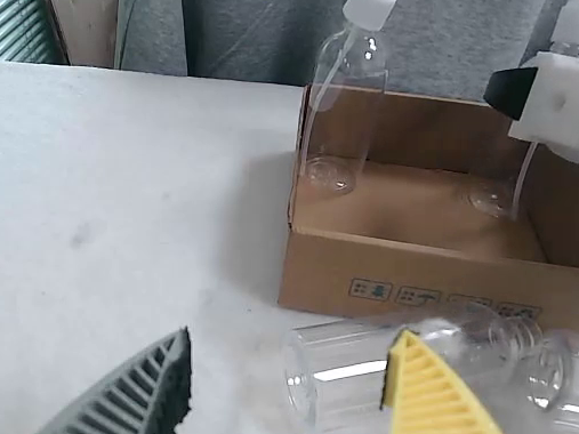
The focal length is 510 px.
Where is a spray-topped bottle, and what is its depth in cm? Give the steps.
Position in the image: (350, 78)
Endpoints: (315, 67), (385, 82)
Size in pixels = √((385 − 315)² + (82 − 67)²) = 72 px
Real size ≈ 4.5 cm
Distance from the camera = focal length × real size / size in pixels = 510 × 4.5 / 72 = 31.9 cm
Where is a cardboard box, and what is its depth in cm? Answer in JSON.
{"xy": [418, 266], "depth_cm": 25.2}
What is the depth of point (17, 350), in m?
0.27
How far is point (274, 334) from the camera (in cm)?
28.3
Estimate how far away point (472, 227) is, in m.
0.36
